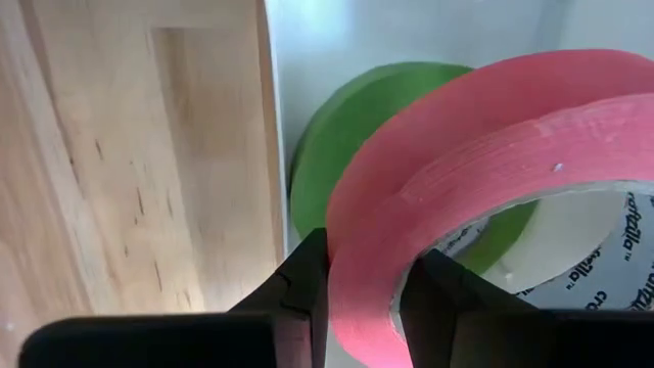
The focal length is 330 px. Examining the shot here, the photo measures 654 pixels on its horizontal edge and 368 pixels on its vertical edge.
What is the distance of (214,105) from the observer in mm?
153

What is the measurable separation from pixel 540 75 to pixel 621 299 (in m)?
0.099

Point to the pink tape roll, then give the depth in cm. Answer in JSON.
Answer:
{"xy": [480, 174], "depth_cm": 6.5}

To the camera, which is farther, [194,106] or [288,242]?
[288,242]

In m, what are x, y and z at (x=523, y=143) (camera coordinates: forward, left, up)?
(0.061, -0.035, 0.008)

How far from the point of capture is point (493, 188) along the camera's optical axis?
67 mm

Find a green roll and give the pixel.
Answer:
(347, 153)

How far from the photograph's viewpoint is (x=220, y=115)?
156 millimetres

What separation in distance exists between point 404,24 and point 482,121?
10.7 cm

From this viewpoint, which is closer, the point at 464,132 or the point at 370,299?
the point at 464,132

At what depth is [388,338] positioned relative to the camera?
93 mm

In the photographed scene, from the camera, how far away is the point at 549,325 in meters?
0.038

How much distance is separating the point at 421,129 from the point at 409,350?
59 millimetres

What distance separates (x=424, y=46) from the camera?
15.5cm

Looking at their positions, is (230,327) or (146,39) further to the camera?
(146,39)

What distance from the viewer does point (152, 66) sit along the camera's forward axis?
14.3 centimetres

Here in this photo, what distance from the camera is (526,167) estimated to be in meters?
0.064

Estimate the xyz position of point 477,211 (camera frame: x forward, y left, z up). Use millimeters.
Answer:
(69, -30, -6)

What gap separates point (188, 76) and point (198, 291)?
0.124m
